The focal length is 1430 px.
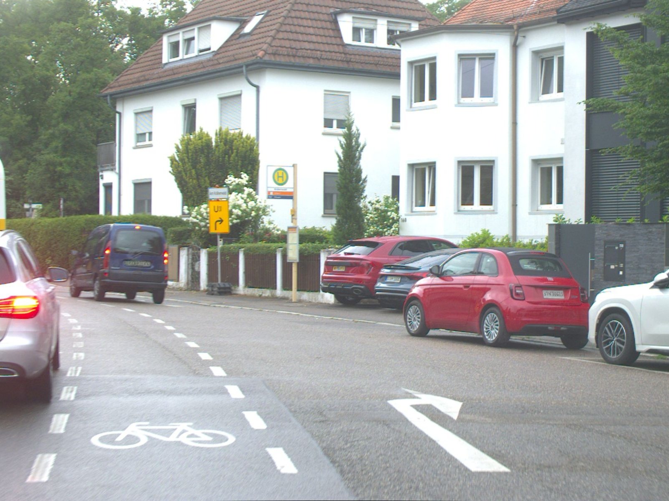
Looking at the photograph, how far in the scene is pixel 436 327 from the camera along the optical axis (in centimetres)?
2352

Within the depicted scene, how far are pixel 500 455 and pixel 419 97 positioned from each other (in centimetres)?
3414

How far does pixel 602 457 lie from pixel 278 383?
4805mm

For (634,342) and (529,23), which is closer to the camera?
(634,342)

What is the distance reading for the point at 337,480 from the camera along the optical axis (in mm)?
8214

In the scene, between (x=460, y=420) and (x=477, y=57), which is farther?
(x=477, y=57)

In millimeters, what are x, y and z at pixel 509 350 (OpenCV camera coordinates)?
(2290, 1300, 18758)

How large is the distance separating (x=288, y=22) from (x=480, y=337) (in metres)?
29.9

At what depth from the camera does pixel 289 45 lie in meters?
49.4

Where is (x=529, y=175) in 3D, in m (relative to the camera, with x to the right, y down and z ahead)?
(5.56, -2.14, 40.79)

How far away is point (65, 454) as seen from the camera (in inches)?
349

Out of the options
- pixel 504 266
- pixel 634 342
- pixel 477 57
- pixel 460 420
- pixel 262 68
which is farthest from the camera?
pixel 262 68

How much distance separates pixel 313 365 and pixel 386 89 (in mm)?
37493

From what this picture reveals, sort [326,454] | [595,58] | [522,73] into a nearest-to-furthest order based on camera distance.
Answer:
[326,454] < [595,58] < [522,73]

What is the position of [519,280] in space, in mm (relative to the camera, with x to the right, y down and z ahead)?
(2774, 443, 21514)

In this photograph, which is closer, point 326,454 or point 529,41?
point 326,454

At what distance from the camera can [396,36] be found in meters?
52.2

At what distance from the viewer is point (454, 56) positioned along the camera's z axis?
41350 millimetres

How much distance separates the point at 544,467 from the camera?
28.8 ft

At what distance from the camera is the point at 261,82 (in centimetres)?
5041

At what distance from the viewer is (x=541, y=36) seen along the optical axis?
4037cm

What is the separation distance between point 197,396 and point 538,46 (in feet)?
99.0

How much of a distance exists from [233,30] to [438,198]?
14.3 meters
